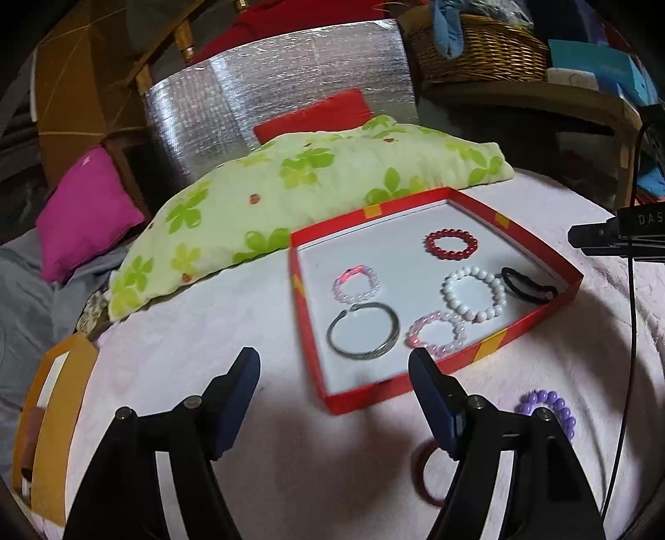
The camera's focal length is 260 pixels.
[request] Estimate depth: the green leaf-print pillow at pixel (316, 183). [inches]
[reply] 15.2
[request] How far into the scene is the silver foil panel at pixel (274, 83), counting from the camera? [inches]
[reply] 27.2
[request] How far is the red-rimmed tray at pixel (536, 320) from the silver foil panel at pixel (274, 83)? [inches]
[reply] 39.2
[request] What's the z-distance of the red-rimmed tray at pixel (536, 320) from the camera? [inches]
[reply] 6.4
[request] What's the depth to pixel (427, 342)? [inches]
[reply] 7.6
